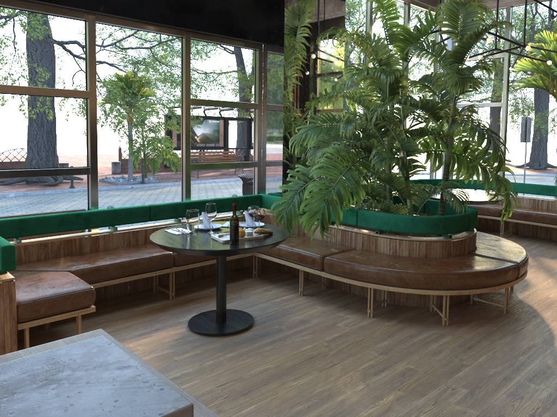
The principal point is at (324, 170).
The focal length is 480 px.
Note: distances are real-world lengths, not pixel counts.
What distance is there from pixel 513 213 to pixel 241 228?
16.0 feet

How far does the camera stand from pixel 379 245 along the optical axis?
14.9ft

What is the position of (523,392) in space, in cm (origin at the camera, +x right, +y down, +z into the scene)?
(123, 138, 299)

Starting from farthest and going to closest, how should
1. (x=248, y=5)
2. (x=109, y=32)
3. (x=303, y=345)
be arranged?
(x=248, y=5), (x=109, y=32), (x=303, y=345)

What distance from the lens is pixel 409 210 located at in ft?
16.6

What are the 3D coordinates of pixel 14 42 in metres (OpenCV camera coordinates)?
(-2.57, -1.06, 4.01)

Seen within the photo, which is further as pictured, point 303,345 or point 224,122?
point 224,122

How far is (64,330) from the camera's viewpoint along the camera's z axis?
378 cm

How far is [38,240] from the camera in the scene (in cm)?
407

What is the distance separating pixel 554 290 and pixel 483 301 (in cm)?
104

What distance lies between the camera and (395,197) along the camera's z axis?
5833 millimetres

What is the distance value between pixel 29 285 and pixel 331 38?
422 centimetres

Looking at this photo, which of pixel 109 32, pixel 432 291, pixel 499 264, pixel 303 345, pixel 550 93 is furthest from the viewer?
pixel 550 93

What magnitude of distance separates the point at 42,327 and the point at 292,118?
10.5 feet

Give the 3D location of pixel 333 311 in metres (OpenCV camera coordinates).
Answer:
(0.08, 1.26, 4.30)

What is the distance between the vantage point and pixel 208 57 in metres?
5.31

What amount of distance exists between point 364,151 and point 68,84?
291cm

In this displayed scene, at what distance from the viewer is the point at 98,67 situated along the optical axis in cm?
450

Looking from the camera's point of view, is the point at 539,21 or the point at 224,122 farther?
the point at 539,21

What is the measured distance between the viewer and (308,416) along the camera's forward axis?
8.82 feet

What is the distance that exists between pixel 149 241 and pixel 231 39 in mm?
2386

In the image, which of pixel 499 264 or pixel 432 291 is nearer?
pixel 432 291

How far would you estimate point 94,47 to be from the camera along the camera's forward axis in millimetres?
4402
